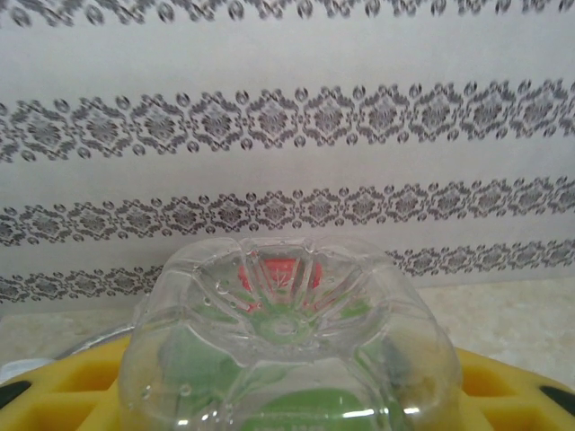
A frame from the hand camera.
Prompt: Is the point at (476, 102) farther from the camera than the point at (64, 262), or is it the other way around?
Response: point at (64, 262)

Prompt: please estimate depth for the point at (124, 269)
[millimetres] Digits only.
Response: 530

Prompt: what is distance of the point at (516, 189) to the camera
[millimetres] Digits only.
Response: 475

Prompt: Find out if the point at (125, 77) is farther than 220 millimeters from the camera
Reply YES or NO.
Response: YES

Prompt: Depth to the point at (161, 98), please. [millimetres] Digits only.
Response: 351

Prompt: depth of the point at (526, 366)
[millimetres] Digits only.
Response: 523

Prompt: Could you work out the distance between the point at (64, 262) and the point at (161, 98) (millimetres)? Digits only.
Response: 311

